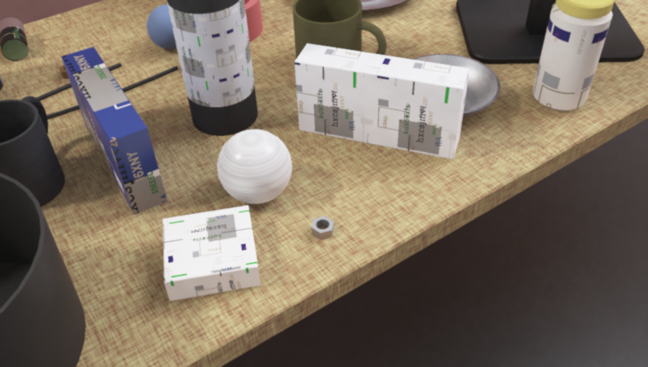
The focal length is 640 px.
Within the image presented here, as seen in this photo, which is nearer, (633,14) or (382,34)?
(382,34)

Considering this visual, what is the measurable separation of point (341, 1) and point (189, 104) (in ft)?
0.77

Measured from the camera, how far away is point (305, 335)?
133.3 centimetres

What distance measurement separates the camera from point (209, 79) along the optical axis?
2.193 feet

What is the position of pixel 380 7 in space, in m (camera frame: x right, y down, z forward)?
(0.079, -0.244, 0.890)

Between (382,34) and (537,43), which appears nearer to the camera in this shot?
(382,34)

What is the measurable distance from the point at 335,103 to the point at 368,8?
268mm

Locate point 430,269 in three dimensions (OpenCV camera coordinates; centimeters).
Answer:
(24.0, 19.4, 144.9)

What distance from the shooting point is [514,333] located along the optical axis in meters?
1.32

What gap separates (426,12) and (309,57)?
1.024 feet

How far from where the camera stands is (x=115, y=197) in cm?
65.2

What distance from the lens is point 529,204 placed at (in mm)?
1589

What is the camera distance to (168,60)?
2.750ft

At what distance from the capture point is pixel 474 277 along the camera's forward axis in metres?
1.43

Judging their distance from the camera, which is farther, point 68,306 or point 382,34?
point 382,34

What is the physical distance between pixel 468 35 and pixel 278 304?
0.47 meters

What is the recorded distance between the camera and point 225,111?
0.70 metres
